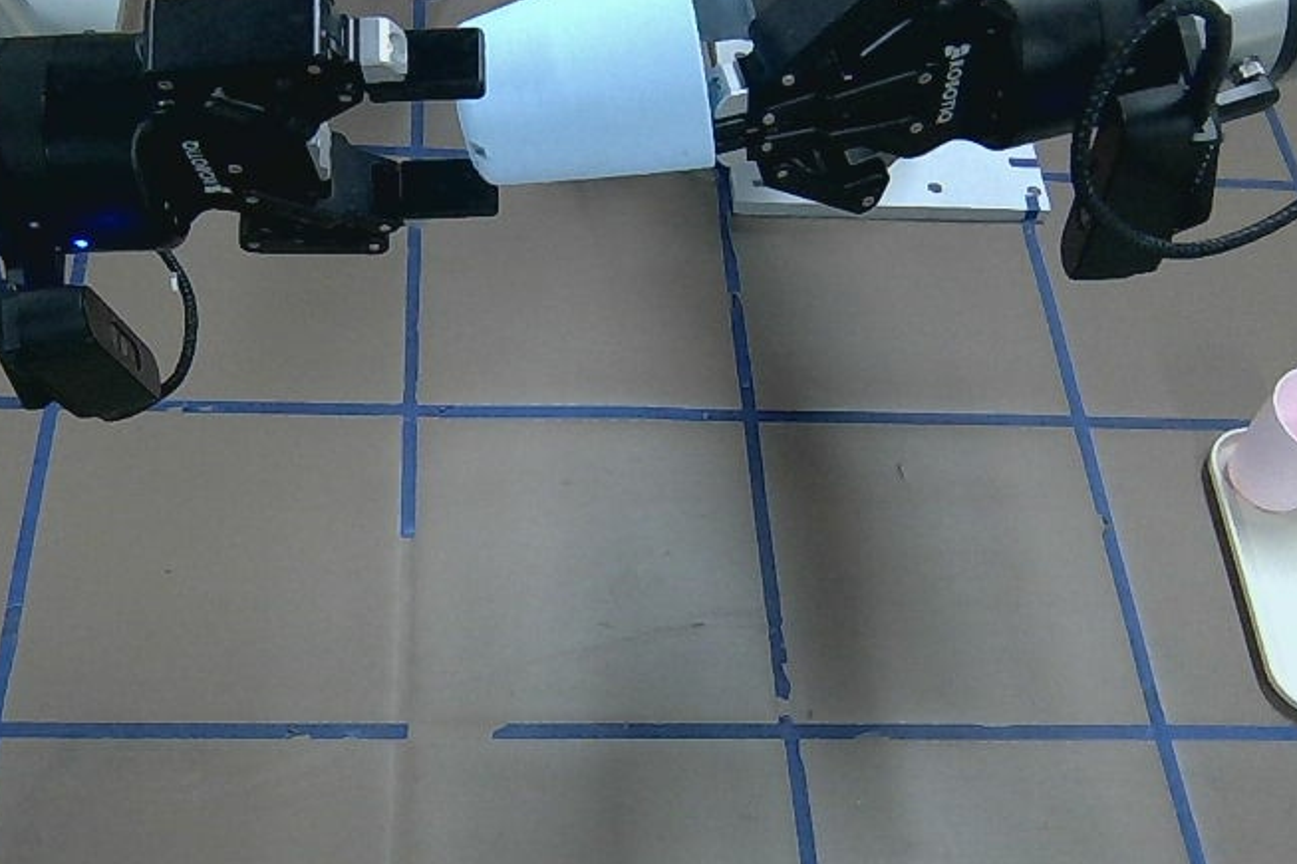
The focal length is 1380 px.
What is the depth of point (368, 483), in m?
0.940
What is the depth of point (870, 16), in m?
0.480
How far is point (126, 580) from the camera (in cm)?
89.9
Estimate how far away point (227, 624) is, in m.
0.884
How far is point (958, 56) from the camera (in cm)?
50.7
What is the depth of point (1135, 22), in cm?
49.9
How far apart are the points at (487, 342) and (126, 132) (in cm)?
54.9
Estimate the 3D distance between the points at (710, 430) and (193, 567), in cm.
36.7
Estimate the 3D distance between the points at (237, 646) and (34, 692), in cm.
12.6
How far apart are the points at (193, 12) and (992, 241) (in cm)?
80.6
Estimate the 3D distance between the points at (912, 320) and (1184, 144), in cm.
58.8
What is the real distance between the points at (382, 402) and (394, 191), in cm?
44.5
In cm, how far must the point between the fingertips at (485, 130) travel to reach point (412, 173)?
5.4
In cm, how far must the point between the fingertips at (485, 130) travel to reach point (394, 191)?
5.9
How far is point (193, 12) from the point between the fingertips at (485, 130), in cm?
11.1
